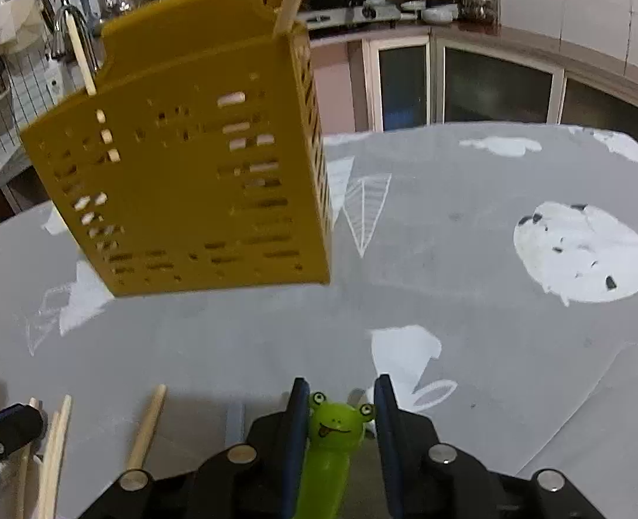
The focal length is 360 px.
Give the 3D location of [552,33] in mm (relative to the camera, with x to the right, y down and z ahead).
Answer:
(1010, -1053, 1126)

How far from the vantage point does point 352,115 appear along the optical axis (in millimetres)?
1257

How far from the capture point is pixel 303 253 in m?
0.19

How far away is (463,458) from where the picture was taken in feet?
0.22

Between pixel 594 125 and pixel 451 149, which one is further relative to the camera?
pixel 594 125

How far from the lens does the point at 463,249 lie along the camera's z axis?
0.20 meters

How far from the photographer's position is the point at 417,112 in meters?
1.34

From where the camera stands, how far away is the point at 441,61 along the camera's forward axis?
1165 millimetres

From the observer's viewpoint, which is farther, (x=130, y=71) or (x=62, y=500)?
(x=130, y=71)

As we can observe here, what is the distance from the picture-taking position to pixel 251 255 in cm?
18.7

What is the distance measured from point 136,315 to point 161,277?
0.03m

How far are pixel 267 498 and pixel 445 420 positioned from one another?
0.302 feet

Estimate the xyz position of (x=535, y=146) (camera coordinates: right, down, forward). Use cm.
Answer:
(19.6, -10.8, 27.6)

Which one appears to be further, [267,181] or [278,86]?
[267,181]

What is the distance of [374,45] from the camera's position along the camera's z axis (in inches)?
41.93

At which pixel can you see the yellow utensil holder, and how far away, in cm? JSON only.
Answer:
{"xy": [198, 166], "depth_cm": 15.3}

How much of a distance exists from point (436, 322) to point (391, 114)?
128.0 centimetres

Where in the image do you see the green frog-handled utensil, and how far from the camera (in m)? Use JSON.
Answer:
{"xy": [321, 482], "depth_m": 0.096}

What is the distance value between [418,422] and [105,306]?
0.21m
